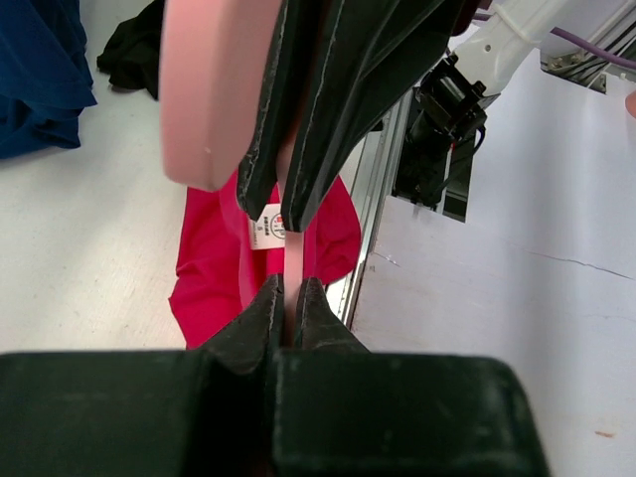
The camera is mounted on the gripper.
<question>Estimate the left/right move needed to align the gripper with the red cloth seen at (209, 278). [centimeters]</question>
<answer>Left by 11.0 cm.</answer>
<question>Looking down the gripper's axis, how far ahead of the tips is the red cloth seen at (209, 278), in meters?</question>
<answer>0.165 m.</answer>
